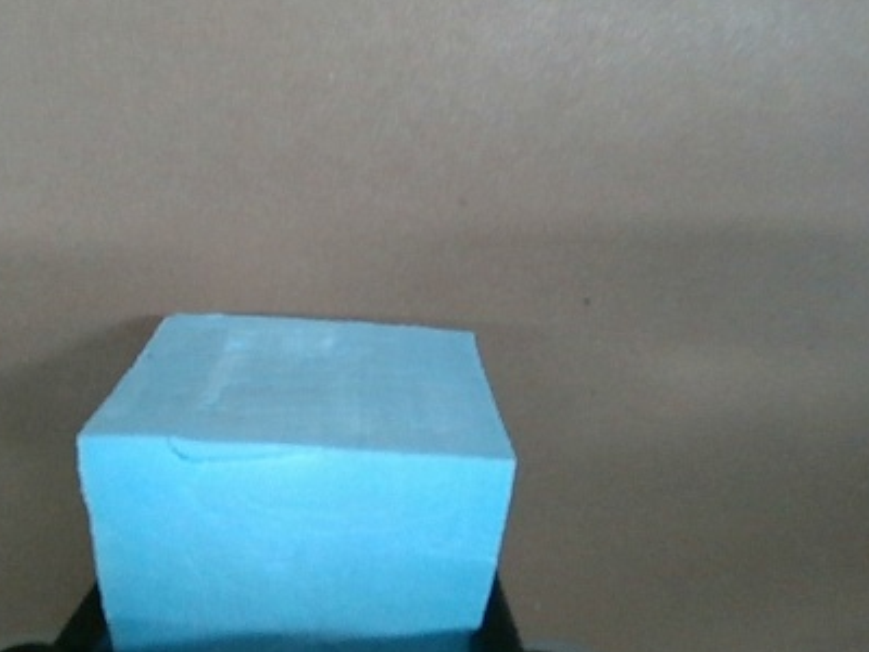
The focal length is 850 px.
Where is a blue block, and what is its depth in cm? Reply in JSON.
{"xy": [298, 481], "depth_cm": 11.4}
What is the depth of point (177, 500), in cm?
11.4
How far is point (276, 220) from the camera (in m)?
0.19
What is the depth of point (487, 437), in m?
0.13
